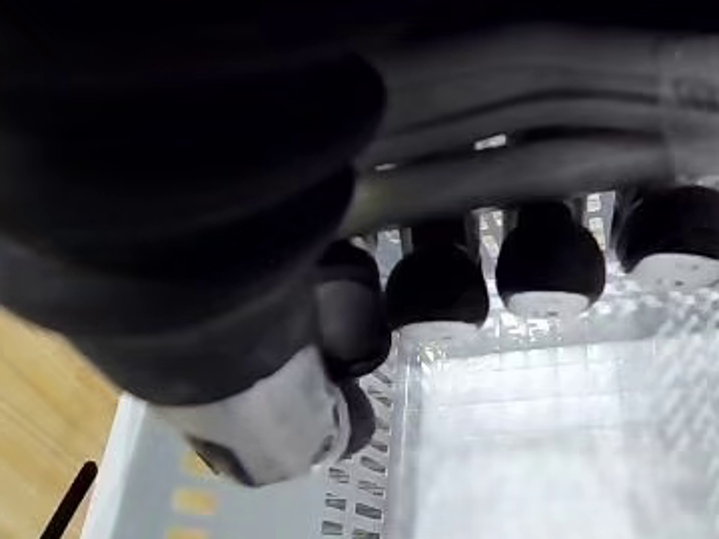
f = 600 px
farthest of the surface at (568, 406) and the surface at (164, 288): surface at (568, 406)
